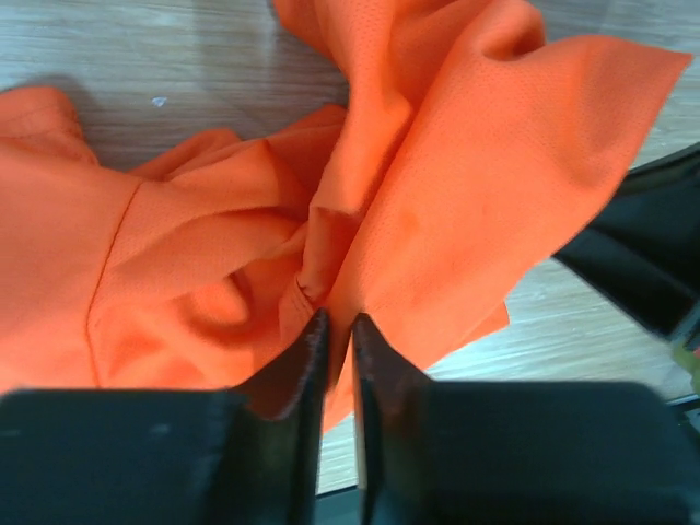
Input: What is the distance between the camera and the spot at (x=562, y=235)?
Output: Roughly 14.6 cm
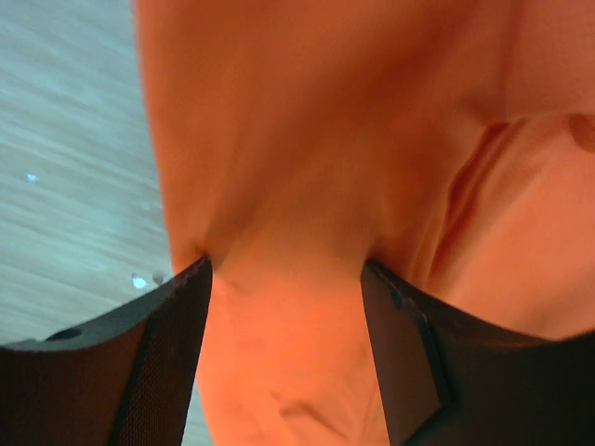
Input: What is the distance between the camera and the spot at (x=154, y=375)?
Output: Roughly 8.7 cm
